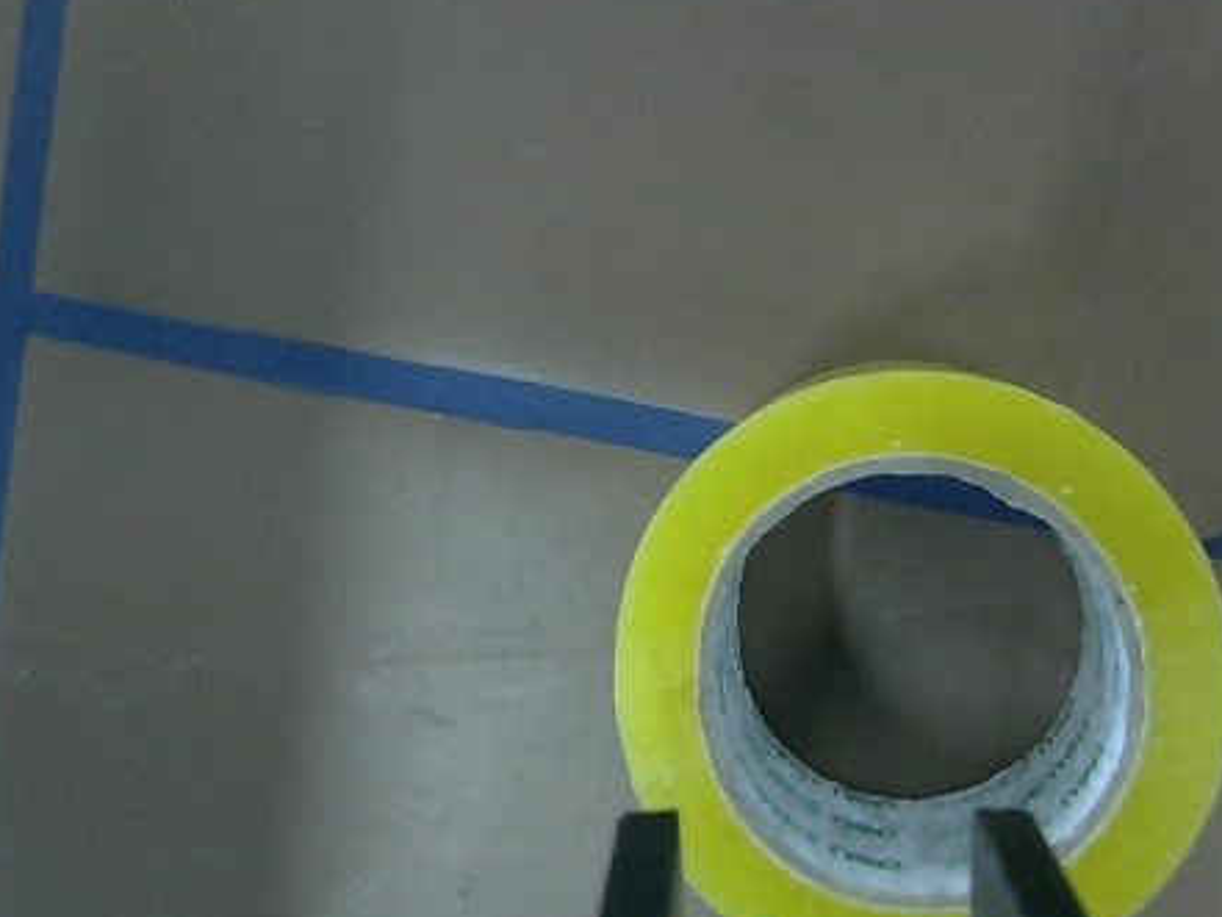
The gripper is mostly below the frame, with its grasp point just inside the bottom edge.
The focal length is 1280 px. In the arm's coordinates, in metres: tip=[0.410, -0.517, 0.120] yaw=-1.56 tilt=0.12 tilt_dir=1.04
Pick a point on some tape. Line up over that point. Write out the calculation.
Tape: pixel (838, 876)
Spot straight below the gripper: (843, 680)
Error right in the image ≈ 0.000 m
Error up in the image ≈ -0.026 m
Image right, in the arm's axes = (cos(yaw), sin(yaw)) = (cos(-1.56), sin(-1.56)) = (0.011, -1.000)
Image up, in the arm's axes = (-sin(yaw), cos(yaw)) = (1.000, 0.011)
Move = error right · image right + error up · image up = 0.000 · (0.011, -1.000) + (-0.026) · (1.000, 0.011) = (-0.026, 0.000) m
Goal = tip + move = (0.410, -0.517) + (-0.026, 0.000) = (0.384, -0.517) m
Distance to move = √((-0.026)² + 0.000²) = 0.026 m
Lined up to begin with (within 0.02 m)? 0.026 ≥ 0.02, so no
